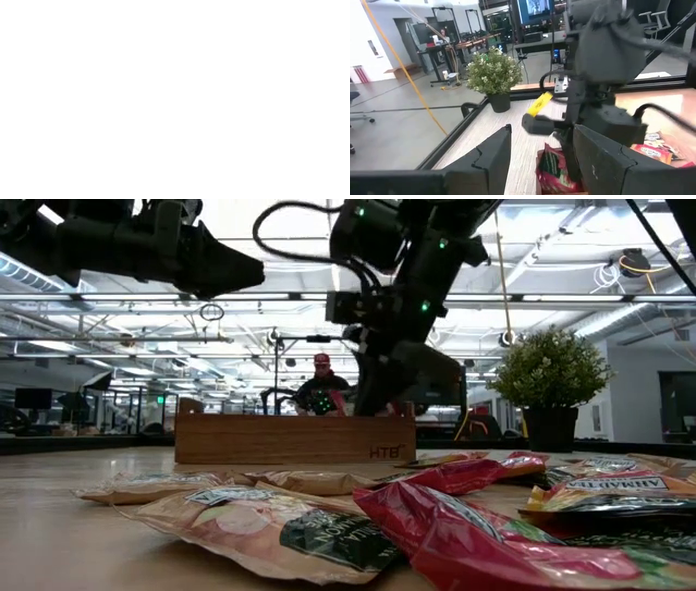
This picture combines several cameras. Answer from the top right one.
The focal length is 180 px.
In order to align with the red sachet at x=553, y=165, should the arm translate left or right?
right
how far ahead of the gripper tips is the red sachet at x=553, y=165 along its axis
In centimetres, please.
about 12.1 cm
